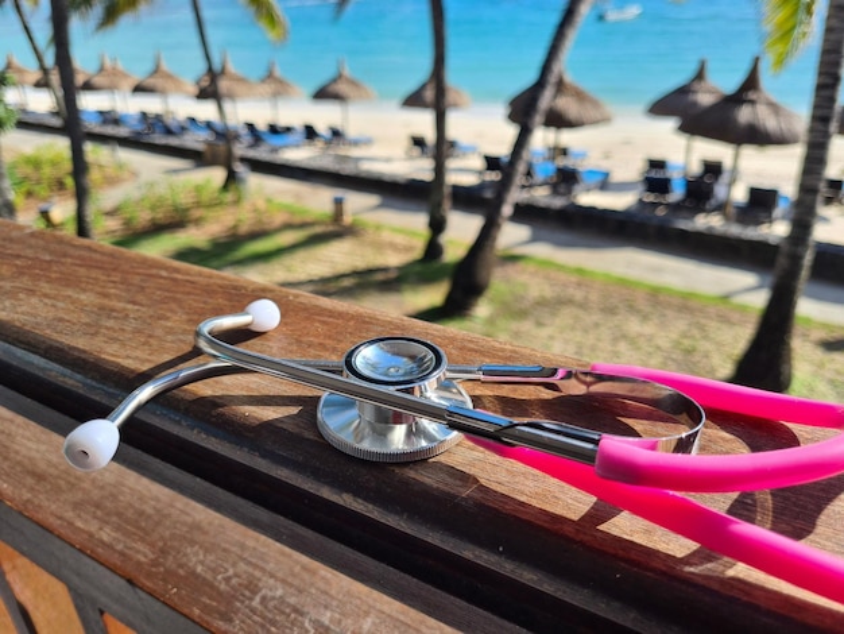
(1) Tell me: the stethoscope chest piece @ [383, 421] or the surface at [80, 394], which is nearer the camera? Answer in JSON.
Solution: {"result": "stethoscope chest piece @ [383, 421]"}
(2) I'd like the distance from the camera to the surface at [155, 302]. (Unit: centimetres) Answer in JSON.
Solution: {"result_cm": 35}
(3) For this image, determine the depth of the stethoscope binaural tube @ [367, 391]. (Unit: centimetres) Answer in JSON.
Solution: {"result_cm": 23}
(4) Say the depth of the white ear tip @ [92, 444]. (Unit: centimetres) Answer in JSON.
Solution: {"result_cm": 24}
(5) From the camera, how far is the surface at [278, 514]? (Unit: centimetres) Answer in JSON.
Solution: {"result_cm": 25}
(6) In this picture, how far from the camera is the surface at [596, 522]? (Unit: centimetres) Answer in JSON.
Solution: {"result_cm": 23}
